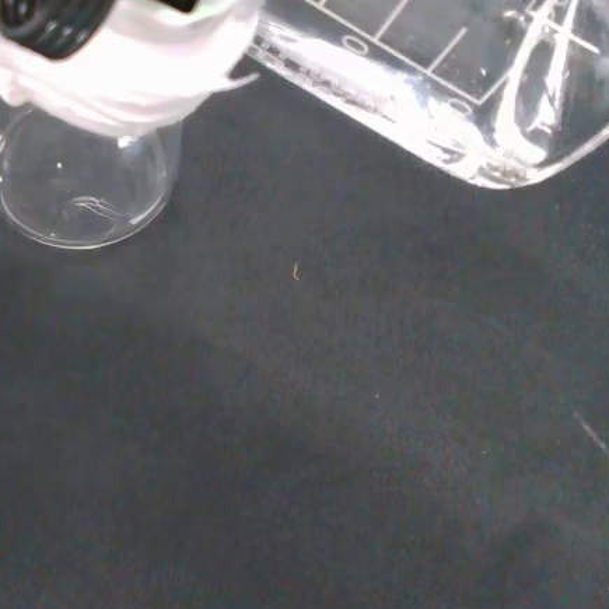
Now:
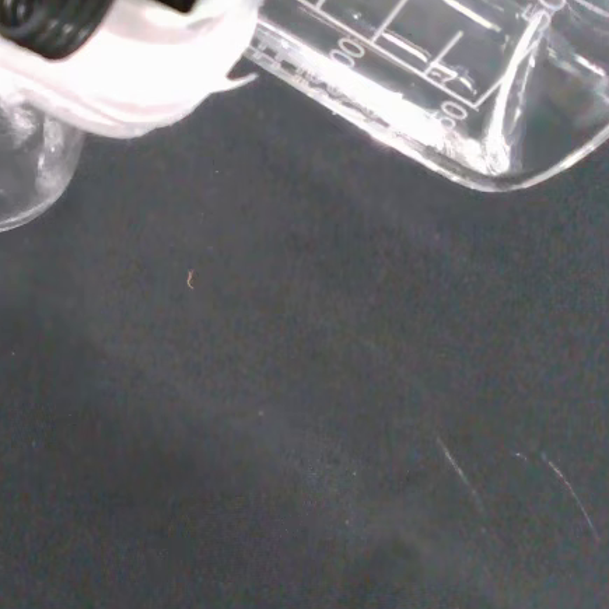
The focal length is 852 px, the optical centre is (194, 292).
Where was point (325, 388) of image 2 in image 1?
[444, 367]
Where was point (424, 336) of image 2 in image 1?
[550, 309]
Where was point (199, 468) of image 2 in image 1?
[317, 451]
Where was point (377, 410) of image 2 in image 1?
[503, 387]
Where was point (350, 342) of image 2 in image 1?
[468, 320]
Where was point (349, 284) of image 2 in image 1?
[462, 263]
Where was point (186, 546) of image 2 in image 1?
[309, 528]
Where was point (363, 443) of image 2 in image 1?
[490, 420]
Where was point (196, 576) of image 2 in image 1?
[321, 557]
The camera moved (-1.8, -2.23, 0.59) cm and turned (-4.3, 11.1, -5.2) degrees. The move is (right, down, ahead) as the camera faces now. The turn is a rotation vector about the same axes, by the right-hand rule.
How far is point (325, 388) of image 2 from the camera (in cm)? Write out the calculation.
Same point in image 1: (444, 367)
Lens distortion: small
Corrected for the turn = (444, 367) rotated by (4.3, -11.1, 5.2) degrees = (267, 315)
Parallax in y = 315 − 388 = -73 px
Pixels from centre = 315 − 292 = 23 px
Depth = (focal length × move down − pixels from centre × move ahead) ÷ parallax = (852 × (-2.23) − 23 × 0.59) ÷ (-73) = (-1899.96 − 13.57) ÷ (-73) = -1913.53 ÷ (-73) = 26.2 cm
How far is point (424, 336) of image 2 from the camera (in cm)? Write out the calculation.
Same point in image 1: (550, 309)
Lens distortion: small
Corrected for the turn = (550, 309) rotated by (4.3, -11.1, 5.2) degrees = (369, 269)
Parallax in y = 269 − 336 = -67 px
Pixels from centre = 269 − 292 = -23 px
Depth = (focal length × move down − pixels from centre × move ahead) ÷ parallax = (852 × (-2.23) − (-23) × 0.59) ÷ (-67) = (-1899.96 − (-13.57)) ÷ (-67) = -1886.39 ÷ (-67) = 28.2 cm
